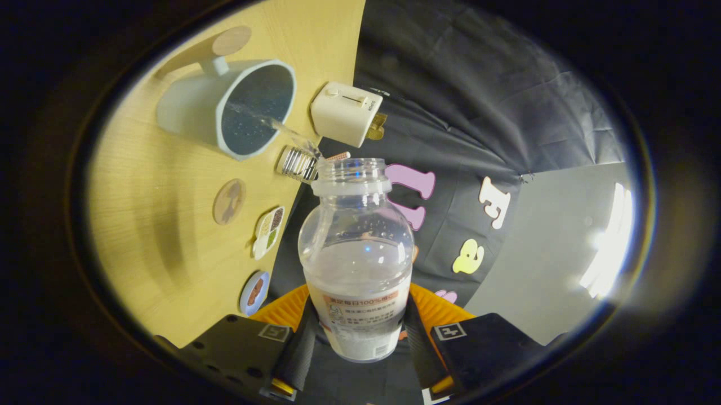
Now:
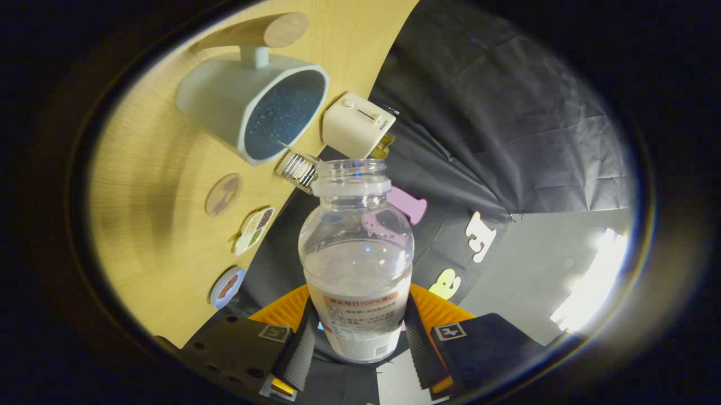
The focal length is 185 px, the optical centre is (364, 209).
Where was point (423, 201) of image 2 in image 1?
[431, 174]
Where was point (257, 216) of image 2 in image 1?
[268, 217]
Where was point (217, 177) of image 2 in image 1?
[218, 185]
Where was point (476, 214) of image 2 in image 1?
[486, 179]
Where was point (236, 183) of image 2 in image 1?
[238, 188]
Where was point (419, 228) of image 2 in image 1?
[432, 201]
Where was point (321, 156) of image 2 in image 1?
[319, 148]
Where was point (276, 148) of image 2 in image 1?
[261, 143]
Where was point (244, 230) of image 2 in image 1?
[258, 234]
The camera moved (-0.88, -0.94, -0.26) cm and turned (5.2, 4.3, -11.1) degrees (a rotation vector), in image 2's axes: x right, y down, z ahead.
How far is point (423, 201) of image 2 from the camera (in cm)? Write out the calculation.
Same point in image 1: (431, 174)
Lens distortion: too large to triangulate
Estimated depth ≈ 97.3 cm
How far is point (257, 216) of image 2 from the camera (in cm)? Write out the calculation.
Same point in image 1: (268, 217)
Lens distortion: too large to triangulate
Estimated depth ≈ 38.6 cm
